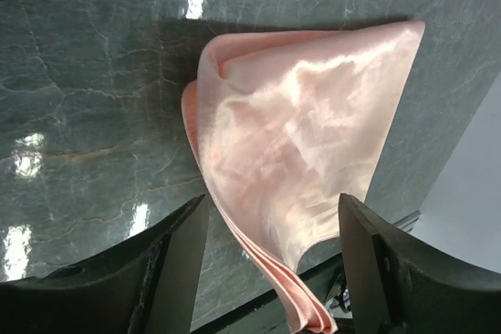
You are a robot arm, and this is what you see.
**Question:** Advance the TCP 49mm along its approach direction: would it remain short of the shiny napkin at column 287, row 111? Answer yes or no.
**Answer:** yes

